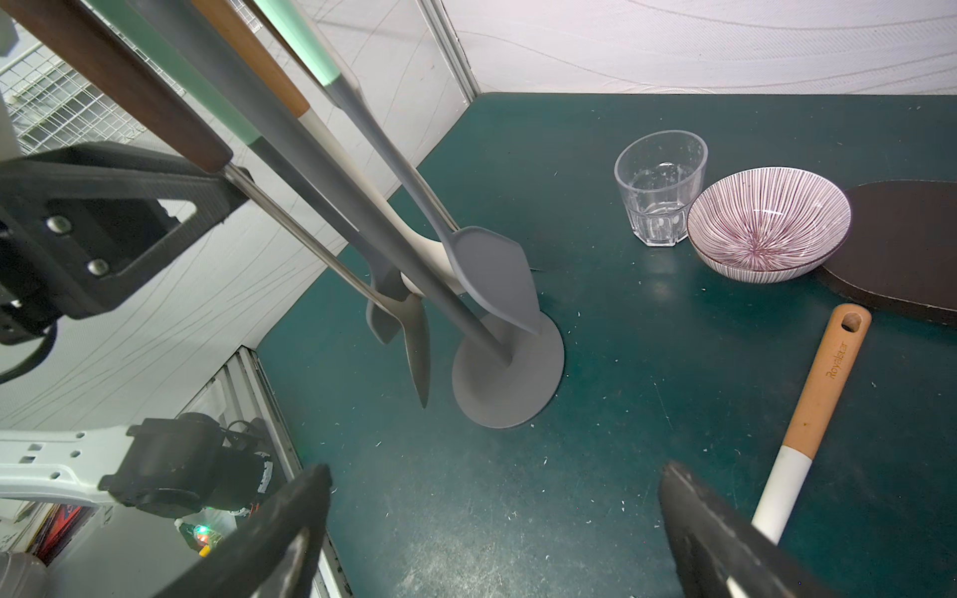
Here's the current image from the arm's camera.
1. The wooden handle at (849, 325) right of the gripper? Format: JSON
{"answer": true}
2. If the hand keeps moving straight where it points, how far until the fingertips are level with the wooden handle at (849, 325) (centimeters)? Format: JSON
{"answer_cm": 17.3}
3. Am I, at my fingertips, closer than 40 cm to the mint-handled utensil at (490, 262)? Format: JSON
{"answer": true}
